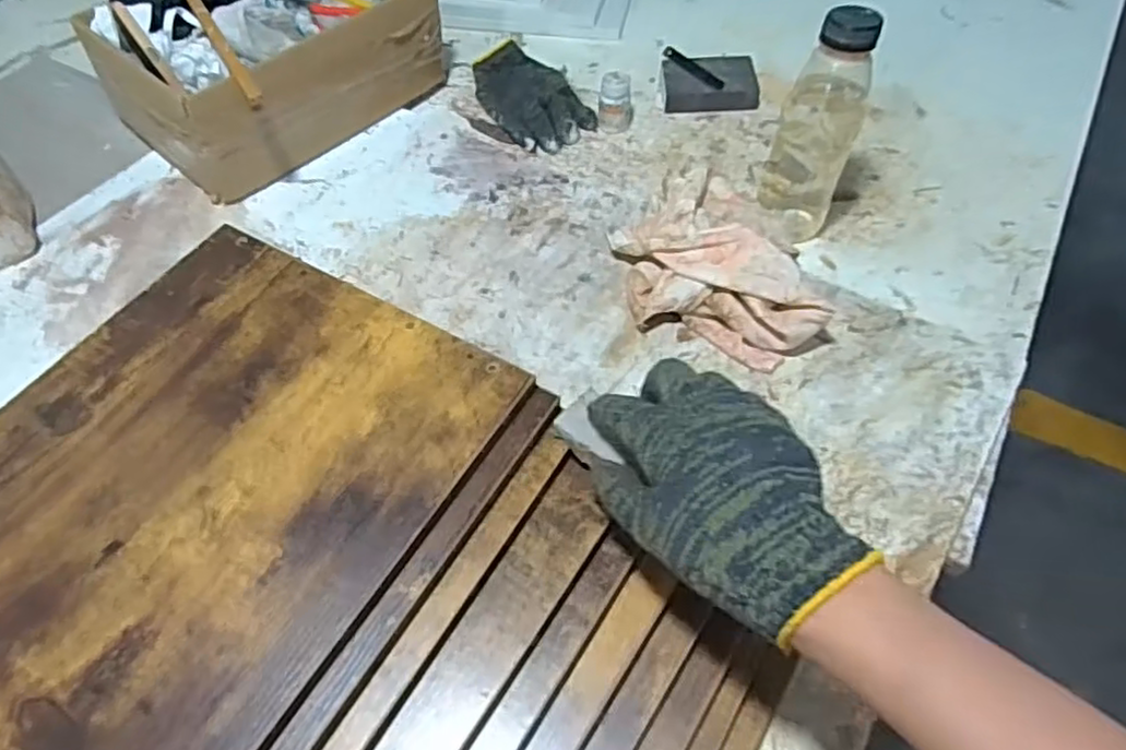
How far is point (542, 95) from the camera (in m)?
0.829
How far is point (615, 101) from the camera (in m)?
0.762
